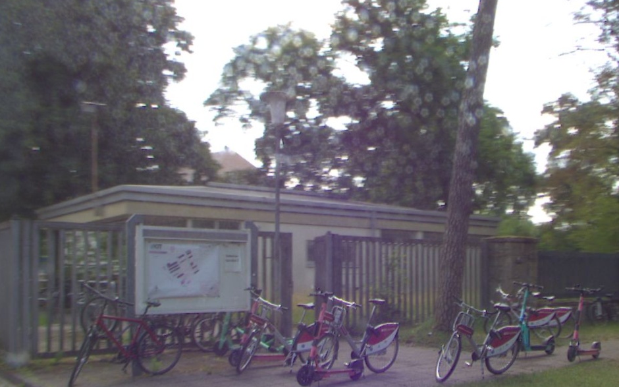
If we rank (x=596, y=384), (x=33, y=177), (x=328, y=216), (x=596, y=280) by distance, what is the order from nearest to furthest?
(x=596, y=384) < (x=596, y=280) < (x=328, y=216) < (x=33, y=177)

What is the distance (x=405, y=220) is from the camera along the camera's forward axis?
2627 cm

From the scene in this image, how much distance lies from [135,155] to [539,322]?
23743 mm

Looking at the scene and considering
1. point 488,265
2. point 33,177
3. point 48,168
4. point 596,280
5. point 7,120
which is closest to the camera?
point 488,265

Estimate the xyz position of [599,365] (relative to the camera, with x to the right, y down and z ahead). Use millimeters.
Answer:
(4643, 2626, 9906)

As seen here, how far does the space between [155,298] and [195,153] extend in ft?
74.8

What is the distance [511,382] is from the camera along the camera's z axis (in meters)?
8.26

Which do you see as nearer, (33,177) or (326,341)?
(326,341)

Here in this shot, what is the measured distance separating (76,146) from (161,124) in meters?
4.19

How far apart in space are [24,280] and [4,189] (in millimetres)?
23526

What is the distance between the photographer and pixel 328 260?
13.7m

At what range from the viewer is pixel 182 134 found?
33318 mm

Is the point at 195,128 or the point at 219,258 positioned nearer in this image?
the point at 219,258

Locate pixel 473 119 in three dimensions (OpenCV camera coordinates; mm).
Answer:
(3264, -1409, 12861)

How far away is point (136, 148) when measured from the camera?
114 ft

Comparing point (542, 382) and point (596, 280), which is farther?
point (596, 280)

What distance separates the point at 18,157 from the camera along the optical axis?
28.2m

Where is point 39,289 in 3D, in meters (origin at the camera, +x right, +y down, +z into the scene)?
(-4.24, 1.46, 10.30)

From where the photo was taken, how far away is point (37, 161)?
29.3 meters

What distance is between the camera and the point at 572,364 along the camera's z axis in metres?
10.2

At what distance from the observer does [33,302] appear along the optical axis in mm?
10225

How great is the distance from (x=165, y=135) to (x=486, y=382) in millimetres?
24061

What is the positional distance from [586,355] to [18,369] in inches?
351
